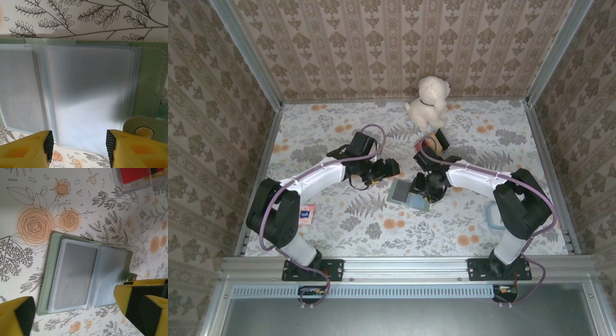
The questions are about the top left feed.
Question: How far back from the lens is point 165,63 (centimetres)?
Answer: Approximately 8.4 cm.

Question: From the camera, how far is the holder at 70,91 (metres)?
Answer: Approximately 0.106 m.

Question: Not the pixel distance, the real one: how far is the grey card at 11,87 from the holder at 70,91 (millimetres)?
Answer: About 60 mm, straight-line.

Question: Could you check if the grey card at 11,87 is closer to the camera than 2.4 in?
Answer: nope

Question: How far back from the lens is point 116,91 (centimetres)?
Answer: 9.7 cm or so.

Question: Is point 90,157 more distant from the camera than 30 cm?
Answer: nope

